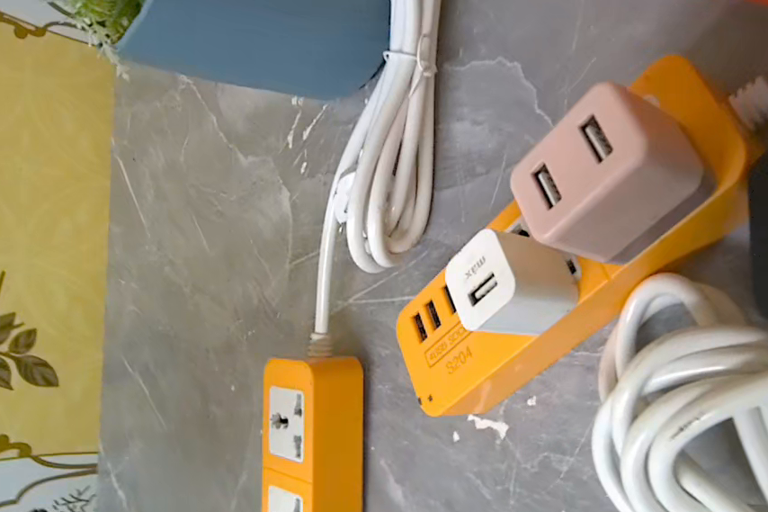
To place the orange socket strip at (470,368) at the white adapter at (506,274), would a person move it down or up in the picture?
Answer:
Up
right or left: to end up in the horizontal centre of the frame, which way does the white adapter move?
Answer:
Left
